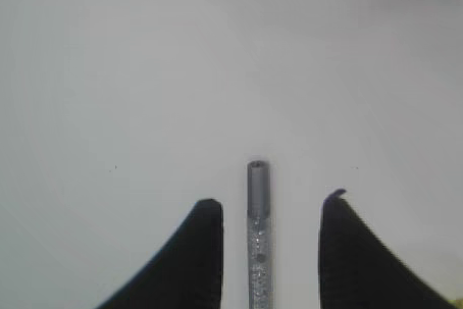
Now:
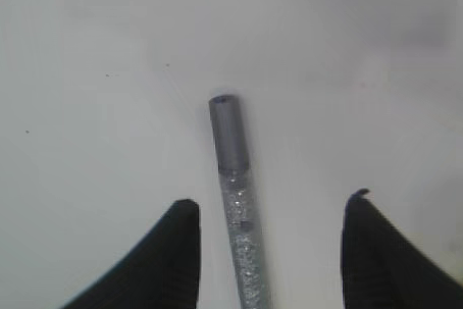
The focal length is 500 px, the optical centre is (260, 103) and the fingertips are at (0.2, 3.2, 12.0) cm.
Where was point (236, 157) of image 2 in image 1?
[261, 206]
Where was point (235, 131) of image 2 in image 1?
[263, 188]
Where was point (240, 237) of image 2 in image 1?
[255, 265]
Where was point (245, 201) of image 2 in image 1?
[263, 240]
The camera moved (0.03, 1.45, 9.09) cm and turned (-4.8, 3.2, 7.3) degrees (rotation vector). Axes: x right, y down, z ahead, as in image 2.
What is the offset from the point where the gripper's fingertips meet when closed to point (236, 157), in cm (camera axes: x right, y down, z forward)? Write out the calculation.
In image 1: (261, 206)
Lens distortion: small
Corrected for the turn = (261, 206) rotated by (4.8, -3.2, -7.3) degrees = (244, 164)
Shift in x = 244 - 236 = 8 px, too small to triangulate
Depth ~ 21.2 cm
Right of the camera = (x - centre x) * depth / focal length = (236 - 260) * 21.2 / 500 = -1.0 cm
Down from the camera = (y - centre y) * depth / focal length = (157 - 103) * 21.2 / 500 = 2.3 cm
Offset = (right, down, depth) - fingertips = (-1.0, 2.3, 21.2) - (0.2, 3.2, 12.0) = (-1.2, -0.9, 9.2) cm
Would closing now pinch that exact spot? no
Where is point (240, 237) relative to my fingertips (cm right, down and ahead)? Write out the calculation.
In image 1: (255, 265)
Lens distortion: small
Corrected for the turn = (255, 265) rotated by (4.8, -3.2, -7.3) degrees = (245, 221)
Shift in y = 221 - 237 = -16 px
Pixels from centre = 221 - 103 = 118 px
Depth = (focal length * move down - pixels from centre * move ahead) / shift = (500 * 1.45 - 118 * 9.09) / (-16) = (725 - 1072.62) / (-16) = -347.62 / (-16) = 21.7 cm
Right of the camera = (x - centre x) * depth / focal length = (240 - 260) * 21.7 / 500 = -0.9 cm
Down from the camera = (y - centre y) * depth / focal length = (237 - 103) * 21.7 / 500 = 5.8 cm
Offset = (right, down, depth) - fingertips = (-0.9, 5.8, 21.7) - (0.2, 3.2, 12.0) = (-1.1, 2.6, 9.7) cm
Would closing now pinch that exact spot? no
